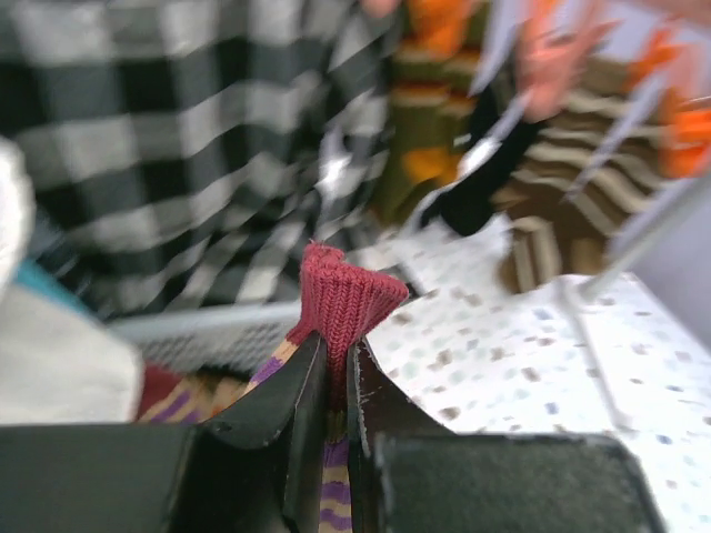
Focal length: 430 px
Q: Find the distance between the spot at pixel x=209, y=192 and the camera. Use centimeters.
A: 39
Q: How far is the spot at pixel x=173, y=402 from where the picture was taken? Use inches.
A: 15
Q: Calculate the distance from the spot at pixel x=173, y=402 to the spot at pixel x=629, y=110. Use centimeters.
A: 51
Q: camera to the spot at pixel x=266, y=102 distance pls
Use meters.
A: 0.39
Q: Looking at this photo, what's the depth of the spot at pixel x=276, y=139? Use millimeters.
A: 416
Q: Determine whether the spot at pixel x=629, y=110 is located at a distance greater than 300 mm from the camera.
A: yes
